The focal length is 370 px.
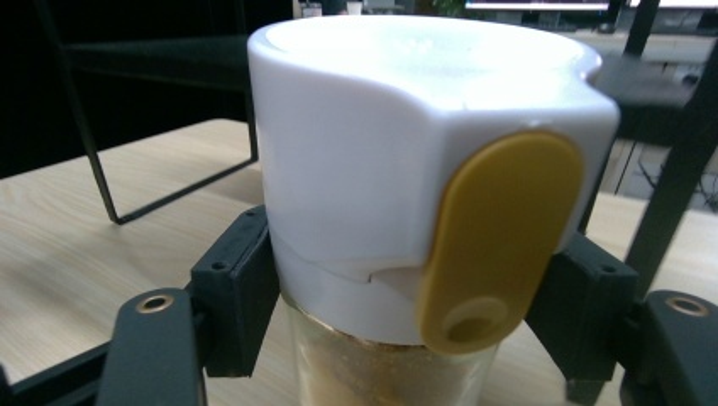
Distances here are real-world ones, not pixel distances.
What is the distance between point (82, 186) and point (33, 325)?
0.644ft

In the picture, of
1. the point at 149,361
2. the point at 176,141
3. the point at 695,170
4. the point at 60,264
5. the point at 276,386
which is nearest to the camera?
the point at 149,361

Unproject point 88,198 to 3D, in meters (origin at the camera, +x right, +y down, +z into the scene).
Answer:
(-0.249, -0.004, 0.338)

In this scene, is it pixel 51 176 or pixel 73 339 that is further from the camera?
pixel 51 176

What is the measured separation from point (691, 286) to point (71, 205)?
495 millimetres

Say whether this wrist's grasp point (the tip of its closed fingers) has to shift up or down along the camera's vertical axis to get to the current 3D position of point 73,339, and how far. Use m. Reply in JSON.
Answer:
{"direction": "down", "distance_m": 0.067}

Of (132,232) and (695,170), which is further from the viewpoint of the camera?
(132,232)

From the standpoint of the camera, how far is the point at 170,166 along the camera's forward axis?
0.410 meters

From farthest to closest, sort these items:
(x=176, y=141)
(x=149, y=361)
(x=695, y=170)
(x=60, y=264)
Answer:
(x=176, y=141) > (x=60, y=264) > (x=695, y=170) > (x=149, y=361)

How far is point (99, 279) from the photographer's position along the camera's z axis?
24.0 cm

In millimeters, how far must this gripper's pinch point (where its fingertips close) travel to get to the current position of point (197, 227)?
235

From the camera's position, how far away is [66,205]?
12.83 inches

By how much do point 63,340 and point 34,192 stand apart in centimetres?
22.6

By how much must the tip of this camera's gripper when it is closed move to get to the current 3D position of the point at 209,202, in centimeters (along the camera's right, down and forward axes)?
(-14.7, -0.7, 22.7)

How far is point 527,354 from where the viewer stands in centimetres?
19.8

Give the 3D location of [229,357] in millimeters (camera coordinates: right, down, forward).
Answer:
(-26, 31, 73)

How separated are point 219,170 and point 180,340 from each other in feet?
1.221

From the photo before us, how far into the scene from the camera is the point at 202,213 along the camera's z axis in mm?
320

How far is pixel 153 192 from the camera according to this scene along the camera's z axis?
0.353 metres

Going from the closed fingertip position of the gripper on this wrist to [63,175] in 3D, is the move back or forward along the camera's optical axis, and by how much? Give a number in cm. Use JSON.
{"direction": "forward", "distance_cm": 26.7}

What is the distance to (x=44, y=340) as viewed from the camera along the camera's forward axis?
196mm

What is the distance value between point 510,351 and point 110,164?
1.418 ft

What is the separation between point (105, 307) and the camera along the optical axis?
0.219 m

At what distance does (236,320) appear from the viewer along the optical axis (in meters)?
0.071

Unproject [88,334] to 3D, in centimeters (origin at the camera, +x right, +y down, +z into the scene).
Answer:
(-14.8, 7.2, 20.1)

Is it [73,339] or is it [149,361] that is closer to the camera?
[149,361]
